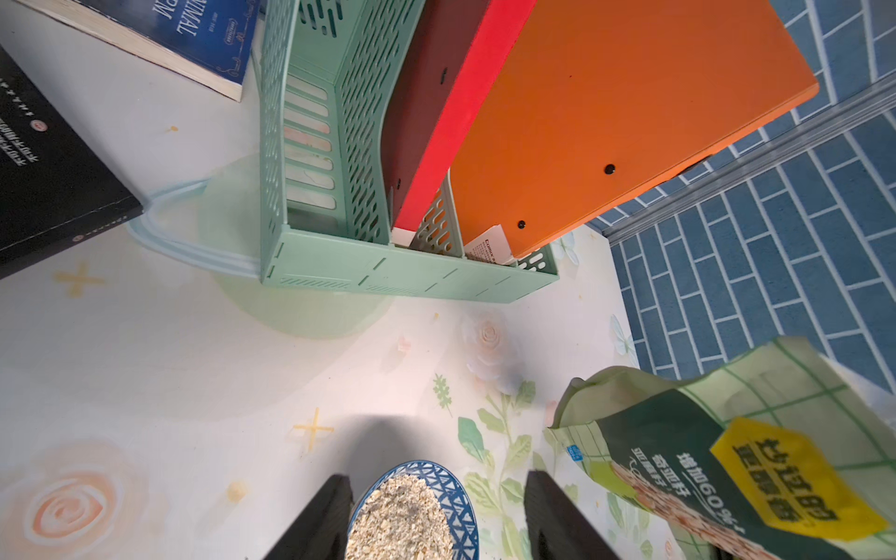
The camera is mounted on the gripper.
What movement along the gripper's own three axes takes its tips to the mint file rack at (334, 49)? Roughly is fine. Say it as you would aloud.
Left by twelve centimetres, then up by sixteen centimetres, then forward by thirty-seven centimetres.
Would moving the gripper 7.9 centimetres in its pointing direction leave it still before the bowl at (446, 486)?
Yes.
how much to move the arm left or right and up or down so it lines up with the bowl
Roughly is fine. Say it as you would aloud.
Right by one centimetre, then down by seventeen centimetres.
